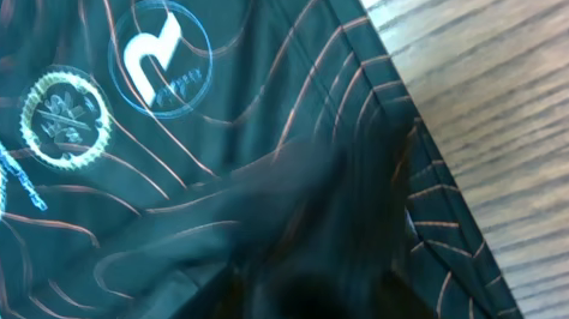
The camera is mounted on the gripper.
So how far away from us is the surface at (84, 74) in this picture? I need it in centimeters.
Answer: 16.9 cm
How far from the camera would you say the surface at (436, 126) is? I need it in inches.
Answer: 5.5 in
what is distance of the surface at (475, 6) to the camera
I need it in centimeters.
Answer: 13.0 cm
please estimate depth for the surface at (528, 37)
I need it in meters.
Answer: 0.128 m
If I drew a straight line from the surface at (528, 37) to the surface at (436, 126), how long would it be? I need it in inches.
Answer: 1.7 in
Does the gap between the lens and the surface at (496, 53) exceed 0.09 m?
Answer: Yes
